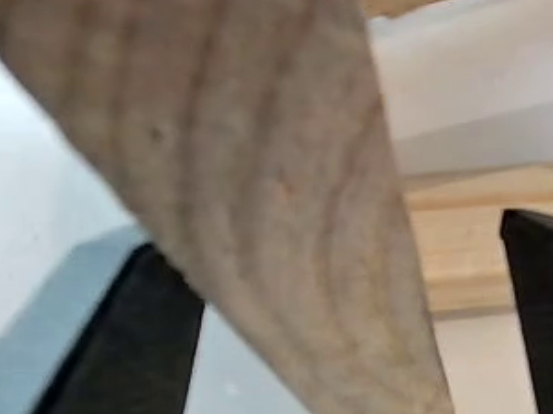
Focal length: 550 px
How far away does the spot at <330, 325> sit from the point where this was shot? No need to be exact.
From the lens, the spot at <330, 325> is about 76 mm away.

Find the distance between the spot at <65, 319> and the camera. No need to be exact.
The z-distance from the camera to the spot at <65, 319> is 65 mm.

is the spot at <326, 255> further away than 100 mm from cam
nope

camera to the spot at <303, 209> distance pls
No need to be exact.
The scene depth at the spot at <303, 209> is 61 mm.

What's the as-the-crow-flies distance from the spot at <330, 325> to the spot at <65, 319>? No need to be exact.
Going straight from the spot at <330, 325> to the spot at <65, 319> covers 33 mm.

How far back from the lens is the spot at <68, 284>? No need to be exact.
In camera coordinates, the spot at <68, 284> has a depth of 70 mm.

